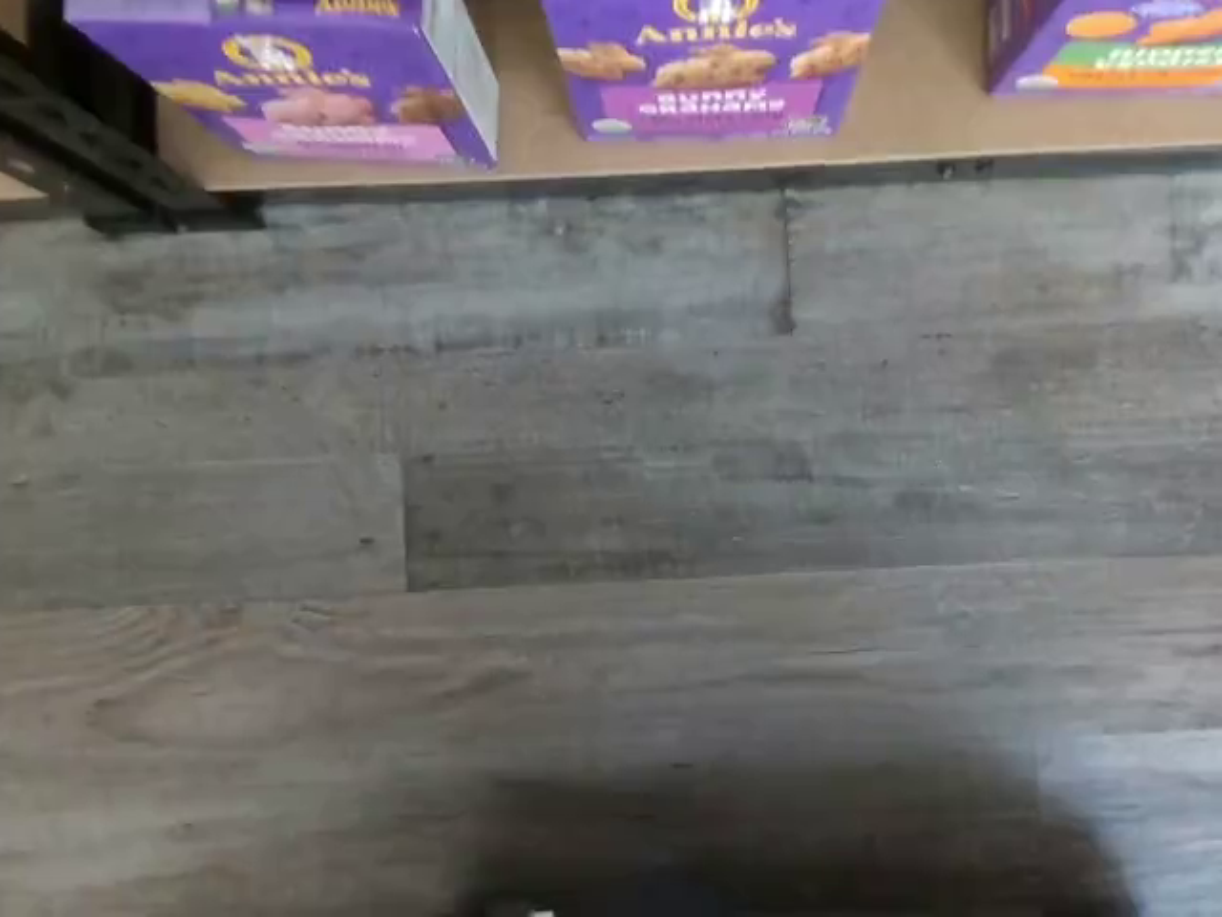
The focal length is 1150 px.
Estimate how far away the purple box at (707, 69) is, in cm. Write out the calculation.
Actual size ≈ 13.5 cm
Edges: (564, 69), (858, 69)
Size in pixels = 858 − 564 = 294 px
Distance from the camera = focal length × actual size / size in pixels = 1150 × 13.5 / 294 = 52.8 cm
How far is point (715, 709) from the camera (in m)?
0.68
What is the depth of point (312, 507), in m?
0.70
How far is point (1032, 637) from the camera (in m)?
0.67
